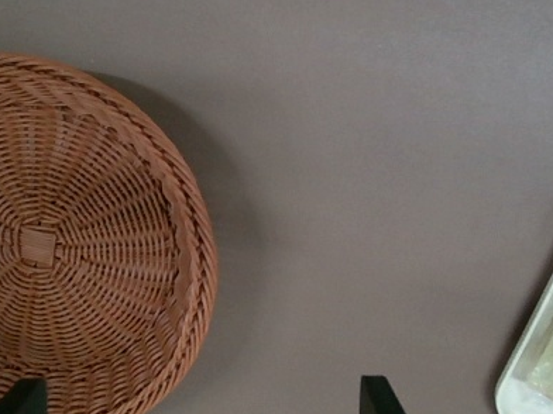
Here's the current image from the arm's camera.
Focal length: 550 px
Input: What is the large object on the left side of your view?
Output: A round woven basket.
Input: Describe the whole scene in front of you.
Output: A round, orange-brown woven basket sits on a plain grey surface, cut off by the left edge of the picture, and it looks empty. At the right edge is part of a white, tray-like object with something pale in it. Two dark gripper tips show along the bottom edge, and the middle of the surface is clear.
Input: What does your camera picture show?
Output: It shows a round woven basket on a grey surface, part of a white tray-like object at the right edge, and the dark tips of my gripper at the bottom.
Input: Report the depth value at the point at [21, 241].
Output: About 0.433m.
